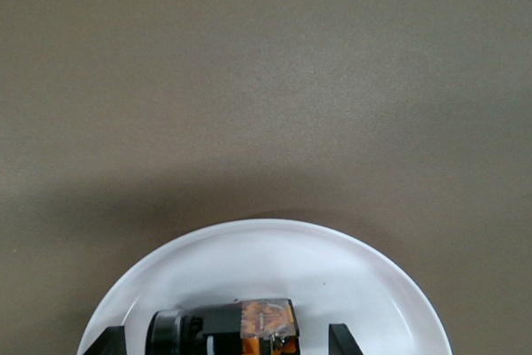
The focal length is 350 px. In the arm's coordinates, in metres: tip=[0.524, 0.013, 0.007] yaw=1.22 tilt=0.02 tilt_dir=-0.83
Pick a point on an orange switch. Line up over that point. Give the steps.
Orange switch: pixel (230, 347)
Where the gripper would land: (226, 331)
Offset right in the picture ≈ 0.003 m
Offset up in the picture ≈ 0.003 m
Picture right, in the arm's axes = (cos(yaw), sin(yaw)) = (cos(1.22), sin(1.22)) = (0.344, 0.939)
Picture up, in the arm's axes = (-sin(yaw), cos(yaw)) = (-0.939, 0.344)
Move = offset right × picture right + offset up × picture up = 0.003 × (0.344, 0.939) + 0.003 × (-0.939, 0.344) = (-0.002, 0.004) m
Goal = tip + move = (0.524, 0.013) + (-0.002, 0.004) = (0.522, 0.017) m
Length of the move = √((-0.002)² + 0.004²) = 0.004 m
Lined up already (within 0.02 m)? 0.004 < 0.02, so yes
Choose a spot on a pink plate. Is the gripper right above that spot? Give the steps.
Pink plate: pixel (319, 258)
Where the gripper would land: (226, 331)
Offset right in the picture ≈ 0.044 m
Offset up in the picture ≈ 0.034 m
Picture right, in the arm's axes = (cos(yaw), sin(yaw)) = (cos(1.22), sin(1.22)) = (0.344, 0.939)
Picture up, in the arm's axes = (-sin(yaw), cos(yaw)) = (-0.939, 0.344)
Move = offset right × picture right + offset up × picture up = 0.044 × (0.344, 0.939) + 0.034 × (-0.939, 0.344) = (-0.017, 0.053) m
Goal = tip + move = (0.524, 0.013) + (-0.017, 0.053) = (0.507, 0.066) m
Length of the move = √((-0.017)² + 0.053²) = 0.056 m
Lined up (within 0.02 m)? 0.056 ≥ 0.02, so no
